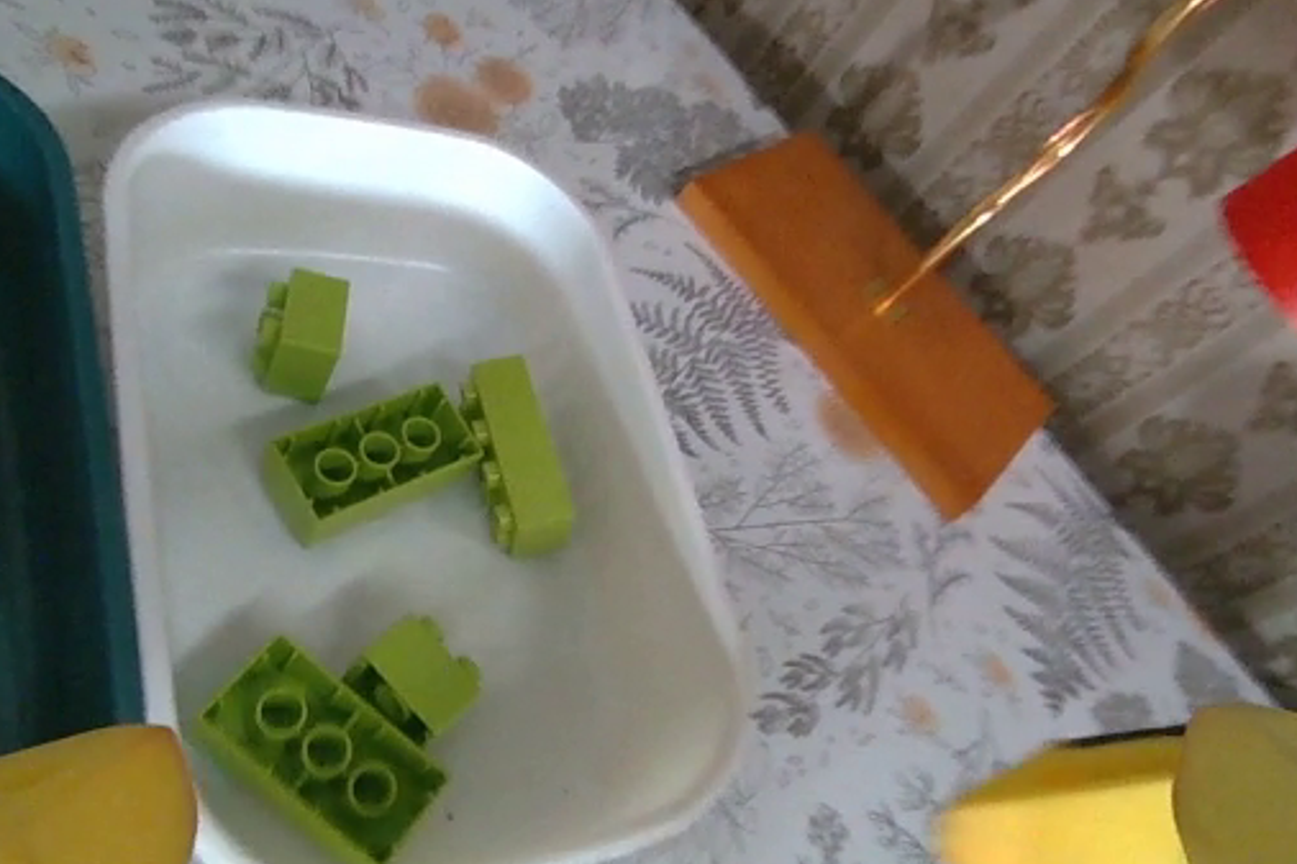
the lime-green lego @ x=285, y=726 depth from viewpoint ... 0.27 m.
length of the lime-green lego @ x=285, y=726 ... 0.06 m.
